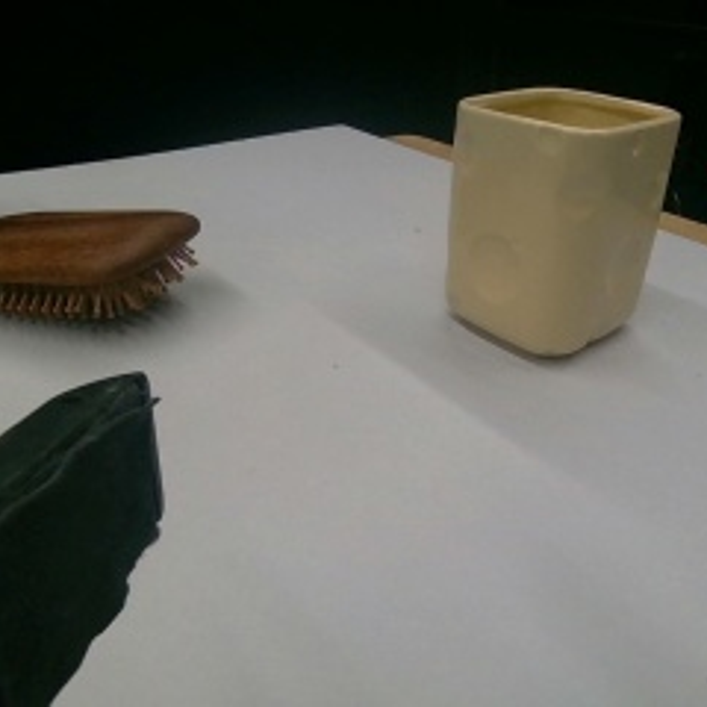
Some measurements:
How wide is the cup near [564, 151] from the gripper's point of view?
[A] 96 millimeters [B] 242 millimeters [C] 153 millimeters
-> A
